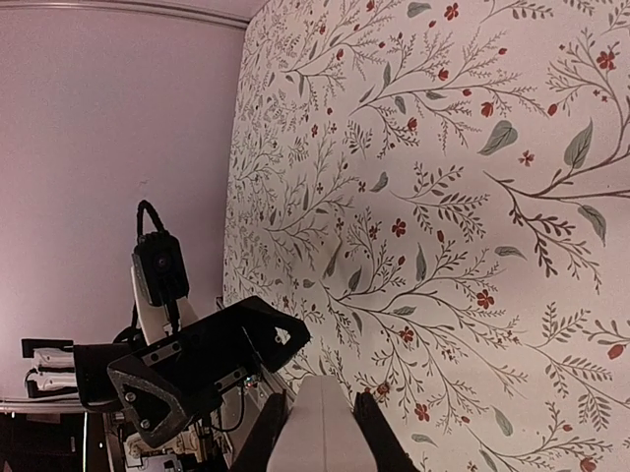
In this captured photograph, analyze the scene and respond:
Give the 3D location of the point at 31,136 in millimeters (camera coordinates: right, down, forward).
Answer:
(-647, -224, 550)

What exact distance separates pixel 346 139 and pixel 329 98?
71mm

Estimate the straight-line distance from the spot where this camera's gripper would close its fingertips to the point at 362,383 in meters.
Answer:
0.269

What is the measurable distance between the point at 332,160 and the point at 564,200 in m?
0.267

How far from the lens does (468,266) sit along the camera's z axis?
0.760ft

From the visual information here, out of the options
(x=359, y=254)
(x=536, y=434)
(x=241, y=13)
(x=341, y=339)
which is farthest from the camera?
(x=241, y=13)

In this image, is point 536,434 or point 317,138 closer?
point 536,434

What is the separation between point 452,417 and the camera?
0.232 metres

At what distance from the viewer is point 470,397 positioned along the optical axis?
0.220 meters

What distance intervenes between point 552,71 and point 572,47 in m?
0.022

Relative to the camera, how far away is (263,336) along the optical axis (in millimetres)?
263

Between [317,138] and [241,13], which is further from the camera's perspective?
[241,13]

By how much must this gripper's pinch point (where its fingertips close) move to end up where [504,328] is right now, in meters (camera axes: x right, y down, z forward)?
(0.128, 0.012, 0.108)

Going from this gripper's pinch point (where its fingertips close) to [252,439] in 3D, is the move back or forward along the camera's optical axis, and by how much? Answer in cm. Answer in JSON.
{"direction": "back", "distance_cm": 2.6}

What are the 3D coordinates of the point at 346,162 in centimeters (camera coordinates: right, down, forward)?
(3.3, -7.9, 36.4)

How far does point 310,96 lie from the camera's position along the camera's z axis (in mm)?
434

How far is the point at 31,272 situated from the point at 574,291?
934mm

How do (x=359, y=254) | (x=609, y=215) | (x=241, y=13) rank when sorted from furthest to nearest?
(x=241, y=13) > (x=359, y=254) > (x=609, y=215)

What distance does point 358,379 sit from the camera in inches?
13.43

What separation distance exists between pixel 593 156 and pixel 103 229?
0.847 m

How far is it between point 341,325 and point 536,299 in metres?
0.230

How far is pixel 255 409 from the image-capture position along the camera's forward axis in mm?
621

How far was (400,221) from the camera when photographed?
0.294m

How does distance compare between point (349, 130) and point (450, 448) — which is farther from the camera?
point (349, 130)

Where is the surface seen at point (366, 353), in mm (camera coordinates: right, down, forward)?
(52, 123, 332)

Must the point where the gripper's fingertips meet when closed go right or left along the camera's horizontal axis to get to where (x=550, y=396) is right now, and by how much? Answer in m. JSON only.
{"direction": "right", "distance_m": 0.151}

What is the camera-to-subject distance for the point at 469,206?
231 millimetres
